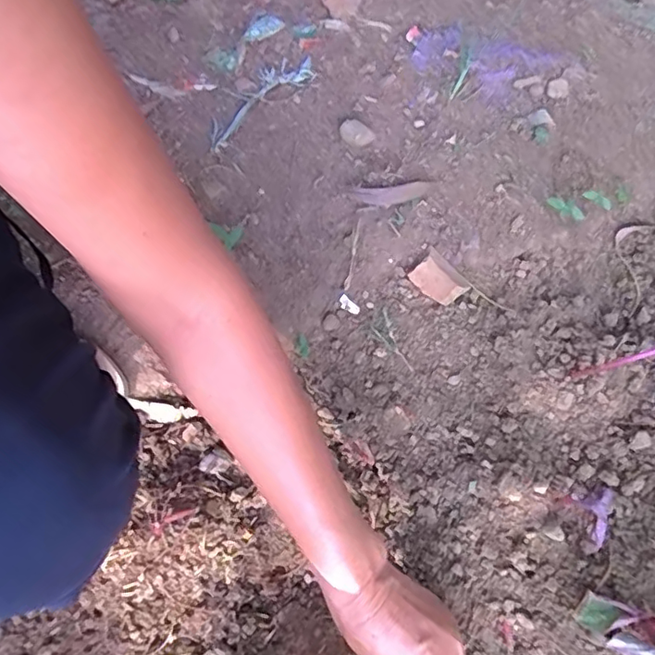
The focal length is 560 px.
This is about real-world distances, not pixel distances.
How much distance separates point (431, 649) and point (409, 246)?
1.206ft

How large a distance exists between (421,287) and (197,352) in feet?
0.97

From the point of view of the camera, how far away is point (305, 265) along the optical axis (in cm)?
58.6

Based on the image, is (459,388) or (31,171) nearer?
(31,171)

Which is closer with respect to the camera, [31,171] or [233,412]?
[31,171]

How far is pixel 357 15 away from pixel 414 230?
373mm

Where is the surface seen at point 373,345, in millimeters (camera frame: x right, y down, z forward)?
(46, 18, 558)

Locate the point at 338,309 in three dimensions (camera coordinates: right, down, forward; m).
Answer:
(0.011, -0.018, 0.568)

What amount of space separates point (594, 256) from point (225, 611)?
0.51 m

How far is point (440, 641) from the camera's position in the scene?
369 mm

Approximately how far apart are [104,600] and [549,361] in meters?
0.45

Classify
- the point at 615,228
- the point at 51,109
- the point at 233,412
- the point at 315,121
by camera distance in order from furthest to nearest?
the point at 315,121, the point at 615,228, the point at 233,412, the point at 51,109

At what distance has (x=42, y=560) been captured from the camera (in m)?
0.21

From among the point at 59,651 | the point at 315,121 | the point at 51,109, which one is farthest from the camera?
the point at 315,121

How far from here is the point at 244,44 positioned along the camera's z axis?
0.74 meters

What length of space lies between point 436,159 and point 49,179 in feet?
1.61

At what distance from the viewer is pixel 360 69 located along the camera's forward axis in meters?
0.70

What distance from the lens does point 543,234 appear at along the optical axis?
603mm

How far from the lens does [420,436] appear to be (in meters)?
0.52

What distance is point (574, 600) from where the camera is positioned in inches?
16.83

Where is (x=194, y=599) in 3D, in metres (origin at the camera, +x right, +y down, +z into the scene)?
(-0.112, 0.230, 0.473)

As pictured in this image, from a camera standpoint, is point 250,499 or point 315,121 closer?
point 250,499

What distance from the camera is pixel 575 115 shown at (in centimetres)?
66.4
